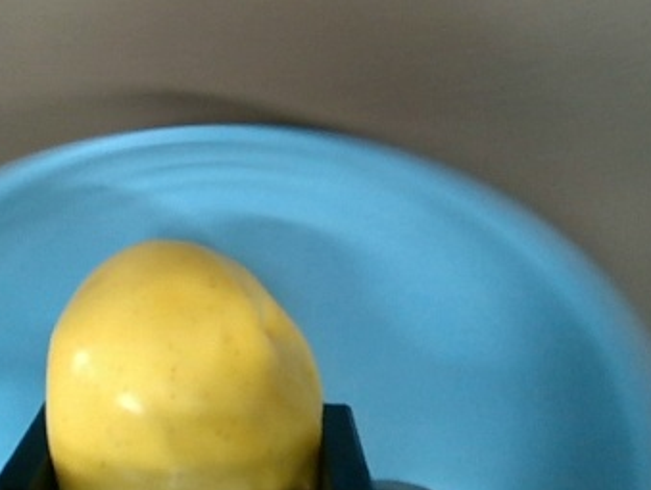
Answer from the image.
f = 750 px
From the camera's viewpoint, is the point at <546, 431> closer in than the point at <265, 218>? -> no
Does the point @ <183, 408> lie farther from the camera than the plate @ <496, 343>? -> no
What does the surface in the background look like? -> A plain brownish-grey surface
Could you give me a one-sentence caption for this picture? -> A smooth, rounded yellow object sits between dark gripper fingers over a blue plate.
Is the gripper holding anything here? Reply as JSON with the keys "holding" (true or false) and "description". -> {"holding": true, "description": "a smooth, rounded yellow object"}
